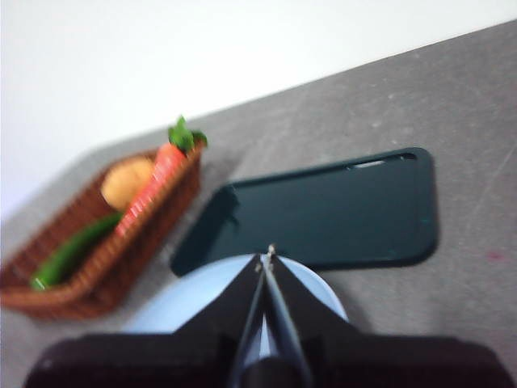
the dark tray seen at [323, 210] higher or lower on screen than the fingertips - Higher.
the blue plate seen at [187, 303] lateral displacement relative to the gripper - 7.0 centimetres left.
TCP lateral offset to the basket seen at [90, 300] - 16.0 centimetres left.
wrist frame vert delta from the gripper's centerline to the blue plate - 13.7 centimetres down.
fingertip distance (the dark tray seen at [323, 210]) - 24.7 centimetres.
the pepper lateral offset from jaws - 23.1 centimetres left.
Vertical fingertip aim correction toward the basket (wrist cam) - Down.
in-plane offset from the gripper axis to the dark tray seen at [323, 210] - 5.8 centimetres right / 7.6 centimetres down.
